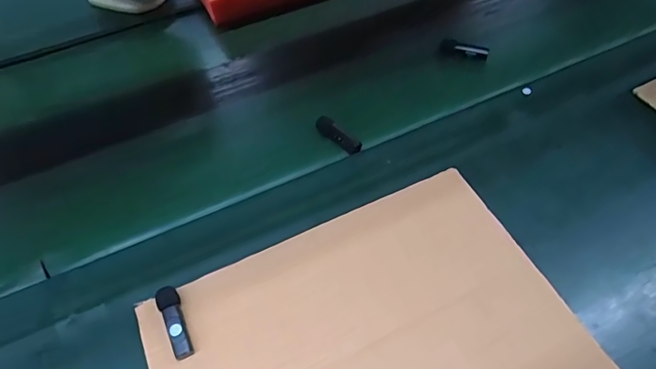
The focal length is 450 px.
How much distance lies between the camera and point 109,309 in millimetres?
421

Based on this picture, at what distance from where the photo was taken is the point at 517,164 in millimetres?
492

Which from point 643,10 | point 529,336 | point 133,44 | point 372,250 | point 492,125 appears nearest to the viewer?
point 529,336

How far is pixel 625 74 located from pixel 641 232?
0.213 metres

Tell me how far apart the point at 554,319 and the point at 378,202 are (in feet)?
0.650

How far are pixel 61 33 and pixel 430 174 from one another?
2.036 feet

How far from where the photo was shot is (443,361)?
0.392m

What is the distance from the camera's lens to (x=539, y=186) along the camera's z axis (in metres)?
0.478

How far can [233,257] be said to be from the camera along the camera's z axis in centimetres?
47.7

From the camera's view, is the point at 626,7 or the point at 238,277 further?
the point at 626,7

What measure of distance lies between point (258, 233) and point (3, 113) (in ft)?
1.692

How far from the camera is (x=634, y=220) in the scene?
45.4 centimetres

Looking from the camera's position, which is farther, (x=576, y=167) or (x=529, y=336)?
(x=576, y=167)

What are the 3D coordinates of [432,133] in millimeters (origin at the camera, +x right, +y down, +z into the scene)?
(121, -59, 527)

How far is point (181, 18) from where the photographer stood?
2.520 feet

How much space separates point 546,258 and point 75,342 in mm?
436

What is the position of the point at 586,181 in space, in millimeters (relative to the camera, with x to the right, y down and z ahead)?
(273, -4, 479)

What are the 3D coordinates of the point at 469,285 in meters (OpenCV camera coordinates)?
(0.132, 0.094, 0.424)

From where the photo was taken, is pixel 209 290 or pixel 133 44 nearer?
pixel 209 290

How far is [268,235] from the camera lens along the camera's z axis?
48.6 cm

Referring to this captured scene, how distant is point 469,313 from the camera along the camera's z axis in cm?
41.1

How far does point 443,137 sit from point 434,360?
0.809 ft

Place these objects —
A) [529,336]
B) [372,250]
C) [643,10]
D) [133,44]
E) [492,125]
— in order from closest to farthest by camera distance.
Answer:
[529,336]
[372,250]
[492,125]
[133,44]
[643,10]
